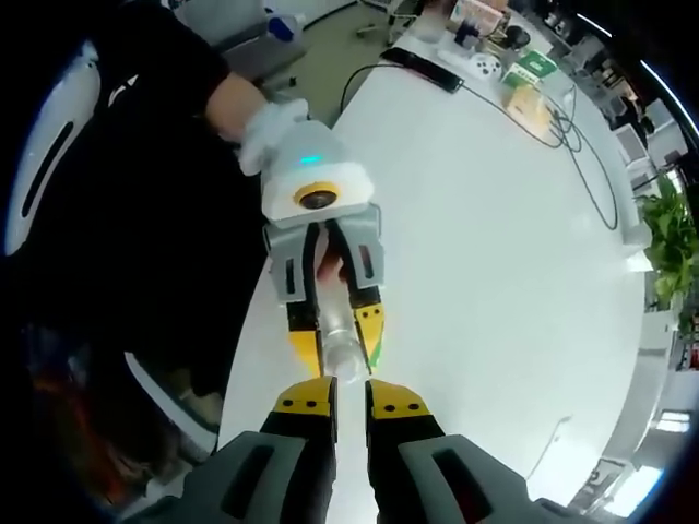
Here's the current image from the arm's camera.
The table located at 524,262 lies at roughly 11 in from the camera.
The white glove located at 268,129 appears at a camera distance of 4 in.
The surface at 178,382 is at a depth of 9 in.
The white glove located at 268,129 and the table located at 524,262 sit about 13 in from each other.
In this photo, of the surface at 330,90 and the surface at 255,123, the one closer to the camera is the surface at 255,123.
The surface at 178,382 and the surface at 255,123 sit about 14 in from each other.
